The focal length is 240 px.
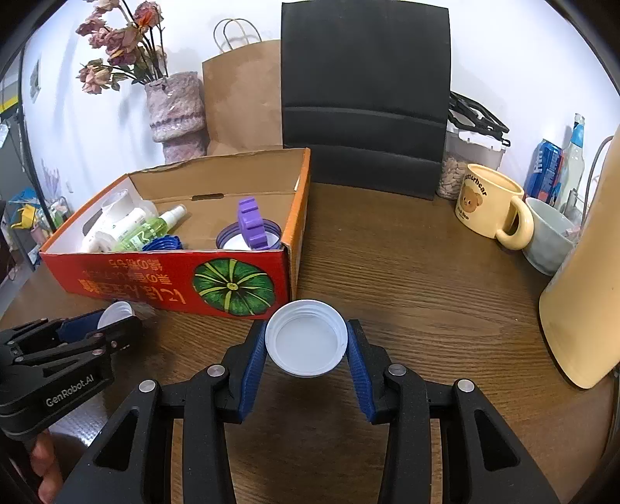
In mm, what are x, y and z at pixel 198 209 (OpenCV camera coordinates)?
(-158, -77, 317)

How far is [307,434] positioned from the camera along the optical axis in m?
0.113

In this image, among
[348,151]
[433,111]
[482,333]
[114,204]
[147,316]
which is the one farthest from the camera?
[348,151]

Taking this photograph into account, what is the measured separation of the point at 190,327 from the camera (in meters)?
0.170

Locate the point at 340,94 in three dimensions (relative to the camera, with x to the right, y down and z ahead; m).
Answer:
(0.048, -0.242, 0.279)

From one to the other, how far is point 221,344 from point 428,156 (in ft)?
1.147

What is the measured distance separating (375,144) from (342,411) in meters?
0.333

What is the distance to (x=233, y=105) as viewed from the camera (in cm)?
36.9

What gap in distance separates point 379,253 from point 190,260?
17.7cm

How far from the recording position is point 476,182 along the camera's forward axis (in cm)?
23.6

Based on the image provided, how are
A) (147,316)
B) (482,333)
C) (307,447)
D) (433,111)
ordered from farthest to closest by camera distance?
1. (433,111)
2. (147,316)
3. (482,333)
4. (307,447)

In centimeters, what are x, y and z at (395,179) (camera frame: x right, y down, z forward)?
(13.5, -12.7, 33.0)

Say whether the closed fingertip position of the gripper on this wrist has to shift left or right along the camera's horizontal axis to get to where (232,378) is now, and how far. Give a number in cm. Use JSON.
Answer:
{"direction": "left", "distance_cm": 2.7}

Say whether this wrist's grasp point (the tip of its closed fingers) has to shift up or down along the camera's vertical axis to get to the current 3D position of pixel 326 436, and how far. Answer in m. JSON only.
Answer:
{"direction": "down", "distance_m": 0.065}

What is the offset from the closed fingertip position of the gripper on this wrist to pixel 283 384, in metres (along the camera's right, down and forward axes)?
(-0.016, 0.042, 0.009)

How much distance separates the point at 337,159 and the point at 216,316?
0.942ft

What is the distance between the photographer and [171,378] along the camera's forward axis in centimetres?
13.5

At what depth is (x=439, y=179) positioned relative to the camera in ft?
1.055

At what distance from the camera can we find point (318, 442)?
10.9cm

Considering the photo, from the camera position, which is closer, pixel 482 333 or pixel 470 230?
pixel 482 333

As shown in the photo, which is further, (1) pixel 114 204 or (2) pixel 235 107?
(2) pixel 235 107

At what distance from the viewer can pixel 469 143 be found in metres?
0.256

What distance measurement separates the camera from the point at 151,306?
0.589 feet

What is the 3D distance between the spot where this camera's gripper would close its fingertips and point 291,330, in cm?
1.8

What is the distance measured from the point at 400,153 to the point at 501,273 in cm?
21.8

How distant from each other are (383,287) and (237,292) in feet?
0.401

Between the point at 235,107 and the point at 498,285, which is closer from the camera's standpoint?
the point at 498,285
